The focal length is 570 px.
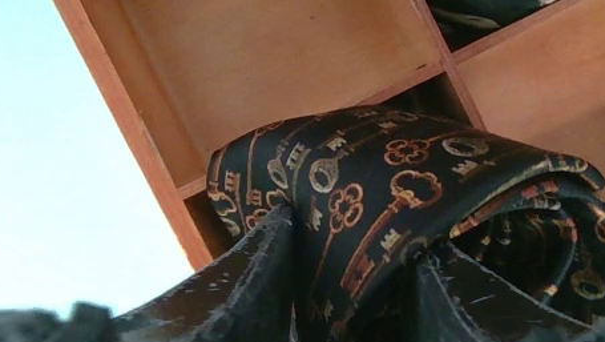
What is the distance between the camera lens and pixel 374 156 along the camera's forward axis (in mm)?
125

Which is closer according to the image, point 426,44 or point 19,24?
point 426,44

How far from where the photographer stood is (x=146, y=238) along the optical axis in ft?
0.693

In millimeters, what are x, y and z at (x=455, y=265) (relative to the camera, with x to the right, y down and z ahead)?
(27, 17, 99)

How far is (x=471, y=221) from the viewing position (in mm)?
107

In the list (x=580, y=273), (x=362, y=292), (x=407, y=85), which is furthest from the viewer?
(x=407, y=85)

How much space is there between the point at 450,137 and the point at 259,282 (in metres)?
0.055

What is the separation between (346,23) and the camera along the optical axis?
19.6cm

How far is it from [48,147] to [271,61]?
0.279ft

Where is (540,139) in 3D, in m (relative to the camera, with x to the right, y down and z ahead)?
(0.086, -0.012, 0.200)

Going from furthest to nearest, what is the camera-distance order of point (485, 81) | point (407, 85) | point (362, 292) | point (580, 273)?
point (485, 81) → point (407, 85) → point (580, 273) → point (362, 292)

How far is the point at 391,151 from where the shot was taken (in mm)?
125

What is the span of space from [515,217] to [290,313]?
0.057 m

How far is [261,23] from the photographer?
0.199 meters

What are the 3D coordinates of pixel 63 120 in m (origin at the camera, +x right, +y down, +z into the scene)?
(-0.084, -0.018, 0.209)

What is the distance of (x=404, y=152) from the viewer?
12.3 centimetres

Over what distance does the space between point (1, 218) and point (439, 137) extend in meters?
0.164

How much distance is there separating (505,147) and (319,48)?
0.316 ft

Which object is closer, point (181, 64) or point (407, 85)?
point (407, 85)

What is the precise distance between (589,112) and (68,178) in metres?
0.189

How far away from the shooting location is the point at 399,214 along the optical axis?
0.360 ft

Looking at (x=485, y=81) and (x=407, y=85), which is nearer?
(x=407, y=85)

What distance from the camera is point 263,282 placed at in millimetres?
96
